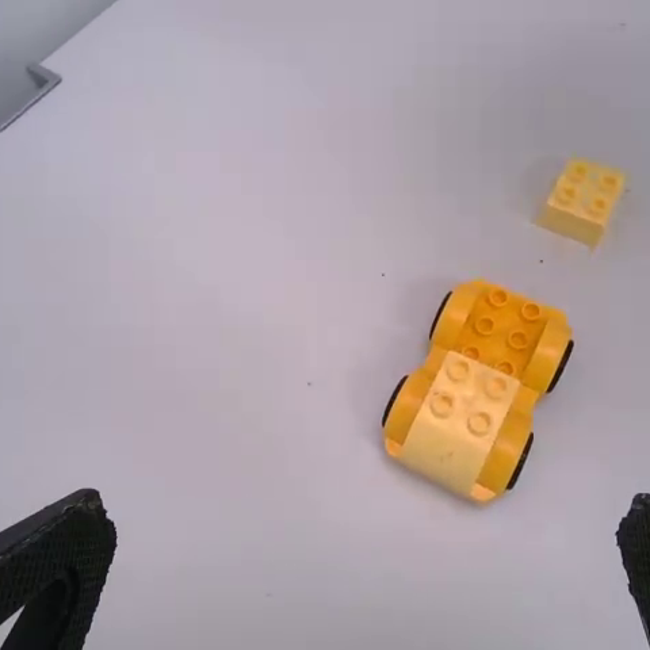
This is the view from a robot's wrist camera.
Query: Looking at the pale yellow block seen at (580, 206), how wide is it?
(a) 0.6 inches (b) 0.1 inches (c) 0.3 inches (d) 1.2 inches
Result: (d) 1.2 inches
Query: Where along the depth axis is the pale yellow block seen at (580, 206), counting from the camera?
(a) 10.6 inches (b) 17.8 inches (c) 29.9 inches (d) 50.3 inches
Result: (a) 10.6 inches
